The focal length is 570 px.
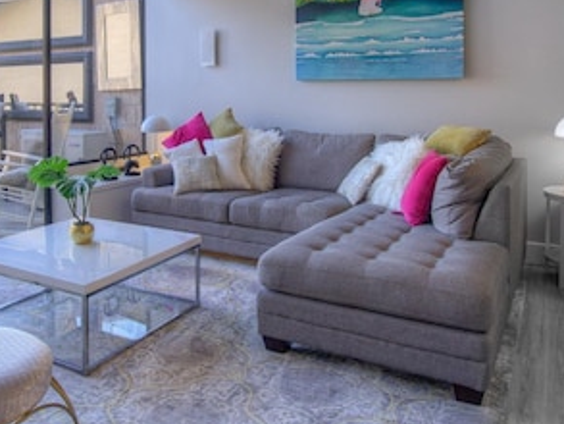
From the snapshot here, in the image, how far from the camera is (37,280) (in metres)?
2.43

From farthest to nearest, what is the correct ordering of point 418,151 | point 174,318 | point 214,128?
point 214,128, point 418,151, point 174,318

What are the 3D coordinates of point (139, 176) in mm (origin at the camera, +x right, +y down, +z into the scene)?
(-1198, -303, 4604)

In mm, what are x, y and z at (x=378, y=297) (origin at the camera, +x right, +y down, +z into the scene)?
(377, 336, 2468)

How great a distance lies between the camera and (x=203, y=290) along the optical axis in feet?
11.3

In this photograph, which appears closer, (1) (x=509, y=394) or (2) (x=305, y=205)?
(1) (x=509, y=394)

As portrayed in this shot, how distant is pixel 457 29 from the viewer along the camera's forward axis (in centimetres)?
403

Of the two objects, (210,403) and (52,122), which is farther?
(52,122)

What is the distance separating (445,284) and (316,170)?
2.06 metres

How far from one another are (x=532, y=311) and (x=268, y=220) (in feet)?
5.14

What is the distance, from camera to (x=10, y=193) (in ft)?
13.1

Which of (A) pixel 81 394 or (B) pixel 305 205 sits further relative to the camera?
(B) pixel 305 205

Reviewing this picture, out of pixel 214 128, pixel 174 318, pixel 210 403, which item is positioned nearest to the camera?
pixel 210 403

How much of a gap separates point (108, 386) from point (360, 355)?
1.06 metres

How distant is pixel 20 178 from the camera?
13.2ft

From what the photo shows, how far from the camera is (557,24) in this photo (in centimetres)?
385

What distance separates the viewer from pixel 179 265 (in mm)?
3907

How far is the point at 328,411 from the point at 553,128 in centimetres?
268

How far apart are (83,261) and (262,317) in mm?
880

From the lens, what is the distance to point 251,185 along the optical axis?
426cm

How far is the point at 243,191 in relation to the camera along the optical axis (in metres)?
4.21

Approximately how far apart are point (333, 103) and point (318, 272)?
228cm

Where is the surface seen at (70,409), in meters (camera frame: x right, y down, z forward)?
(-0.60, 0.55, 1.61)
